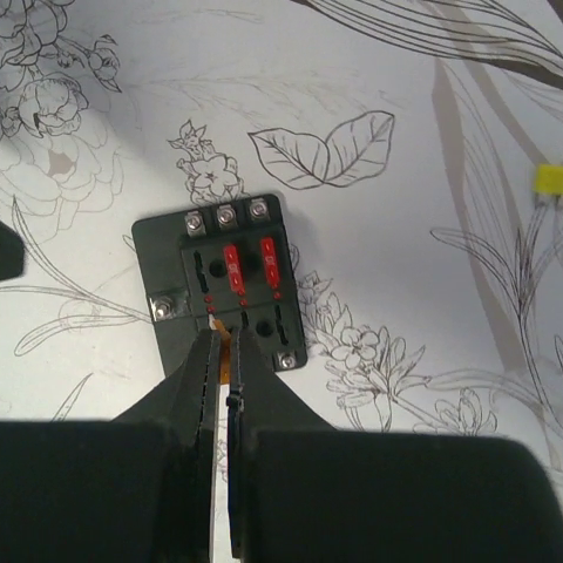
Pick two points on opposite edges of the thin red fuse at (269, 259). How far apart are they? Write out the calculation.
True size ≈ 2.3 cm
Endpoints: (266, 237), (274, 289)
Apparent size = sqrt((274 - 266)^2 + (289 - 237)^2) = 53 px
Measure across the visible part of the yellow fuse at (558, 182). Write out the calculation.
True size ≈ 1.3 cm
Endpoints: (557, 195), (560, 165)
Apparent size = sqrt((560 - 557)^2 + (195 - 165)^2) = 30 px
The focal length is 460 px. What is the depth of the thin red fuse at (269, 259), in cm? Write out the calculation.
Distance = focal length * true size / apparent size = 460 * 2.3 / 53 = 20.0 cm
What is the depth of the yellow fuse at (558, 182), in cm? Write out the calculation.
Distance = focal length * true size / apparent size = 460 * 1.3 / 30 = 19.9 cm
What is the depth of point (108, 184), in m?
0.22
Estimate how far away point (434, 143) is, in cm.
21.1
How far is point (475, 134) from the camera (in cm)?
21.0
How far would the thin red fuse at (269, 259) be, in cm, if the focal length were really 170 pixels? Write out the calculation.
Distance = focal length * true size / apparent size = 170 * 2.3 / 53 = 7.4 cm
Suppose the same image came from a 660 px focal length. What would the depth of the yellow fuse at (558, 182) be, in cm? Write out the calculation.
Distance = focal length * true size / apparent size = 660 * 1.3 / 30 = 28.6 cm
